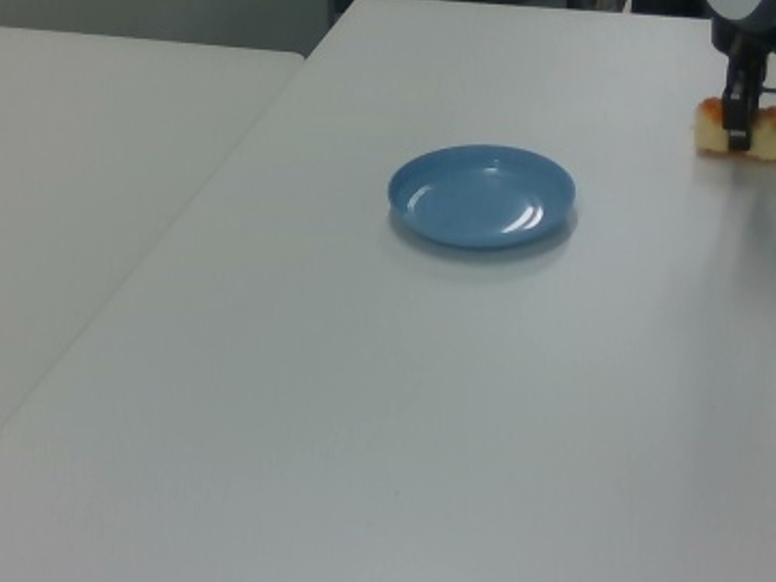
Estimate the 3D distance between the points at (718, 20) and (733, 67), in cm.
5.4
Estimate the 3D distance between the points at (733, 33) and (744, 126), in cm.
10.5
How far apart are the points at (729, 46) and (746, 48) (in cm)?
1.7
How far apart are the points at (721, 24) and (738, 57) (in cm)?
3.9
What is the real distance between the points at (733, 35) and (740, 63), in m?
0.033
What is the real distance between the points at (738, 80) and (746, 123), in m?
0.049
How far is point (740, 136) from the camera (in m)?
1.434
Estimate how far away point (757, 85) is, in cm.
139.2
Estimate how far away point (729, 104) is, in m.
1.372
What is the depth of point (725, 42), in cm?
135.9
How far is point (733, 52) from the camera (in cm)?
136.0
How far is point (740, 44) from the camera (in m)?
1.349
